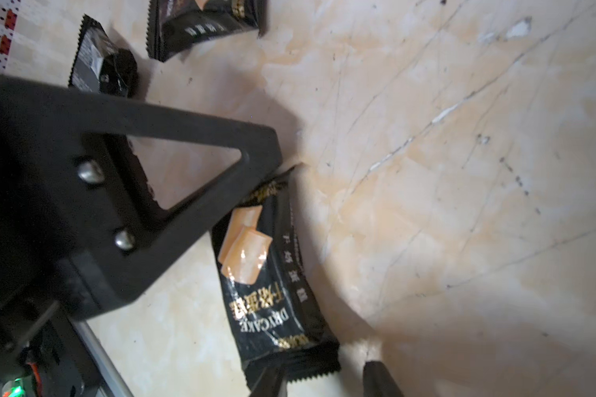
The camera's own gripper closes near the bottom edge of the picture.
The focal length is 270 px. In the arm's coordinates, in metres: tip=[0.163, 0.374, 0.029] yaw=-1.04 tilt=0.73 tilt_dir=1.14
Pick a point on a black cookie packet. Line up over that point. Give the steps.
Black cookie packet: at (182, 25)
Where the gripper would land: (338, 370)
Offset right in the image ≈ -0.086 m
Offset up in the image ≈ 0.163 m
Image right, in the arm's axes = (cos(yaw), sin(yaw)) = (cos(-1.04), sin(-1.04)) = (0.506, -0.862)
Image up, in the arm's axes = (-sin(yaw), cos(yaw)) = (0.862, 0.506)
Move = offset right × image right + offset up × image up = -0.086 × (0.506, -0.862) + 0.163 × (0.862, 0.506) = (0.097, 0.157) m
New position = tip + move = (0.163, 0.374) + (0.097, 0.157) = (0.260, 0.531) m
Length of the move = √(0.097² + 0.157²) = 0.185 m
Lined up before moving (within 0.02 m)? 0.185 ≥ 0.02, so no
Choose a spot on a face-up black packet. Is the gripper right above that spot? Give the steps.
Face-up black packet: at (280, 328)
Where the gripper would land: (338, 370)
Offset right in the image ≈ -0.020 m
Offset up in the image ≈ 0.016 m
Image right, in the arm's axes = (cos(yaw), sin(yaw)) = (cos(-1.04), sin(-1.04)) = (0.506, -0.862)
Image up, in the arm's axes = (-sin(yaw), cos(yaw)) = (0.862, 0.506)
Move = offset right × image right + offset up × image up = -0.020 × (0.506, -0.862) + 0.016 × (0.862, 0.506) = (0.004, 0.025) m
New position = tip + move = (0.163, 0.374) + (0.004, 0.025) = (0.167, 0.399) m
Length of the move = √(0.004² + 0.025²) = 0.025 m
Lined up (within 0.02 m)? 0.025 ≥ 0.02, so no
